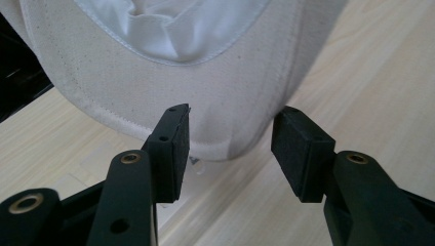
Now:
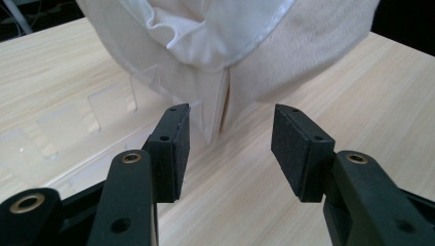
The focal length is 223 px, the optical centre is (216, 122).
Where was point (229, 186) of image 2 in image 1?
[240, 226]
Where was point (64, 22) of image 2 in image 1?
hidden
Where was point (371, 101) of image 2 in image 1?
[406, 90]
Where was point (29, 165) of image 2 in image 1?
hidden
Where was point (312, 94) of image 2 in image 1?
[328, 96]
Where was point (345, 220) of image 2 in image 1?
on the gripper
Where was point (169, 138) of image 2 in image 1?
on the gripper
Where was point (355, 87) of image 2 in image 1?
[382, 75]
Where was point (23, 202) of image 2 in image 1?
on the gripper
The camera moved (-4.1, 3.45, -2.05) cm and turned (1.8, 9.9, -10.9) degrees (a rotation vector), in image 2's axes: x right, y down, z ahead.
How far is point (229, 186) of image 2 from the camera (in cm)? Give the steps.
Same point in image 1: (240, 226)
Lens distortion: small
With the camera's turn undone = (240, 226) rotated by (-1.8, -9.9, 10.9) degrees = (180, 234)
Parallax in x = 180 - 229 = -49 px
Pixels from centre = 180 - 216 = -36 px
Depth = (focal length * move right - pixels from centre * move ahead) / parallax = (223 * (-4.1) - (-36) * (-2.05)) / (-49) = (-914.3 - 73.8) / (-49) = -988.1 / (-49) = 20.2 cm
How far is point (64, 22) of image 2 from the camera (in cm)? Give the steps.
Same point in image 1: hidden, so can't triangulate
Depth by eye ≈ 146.7 cm
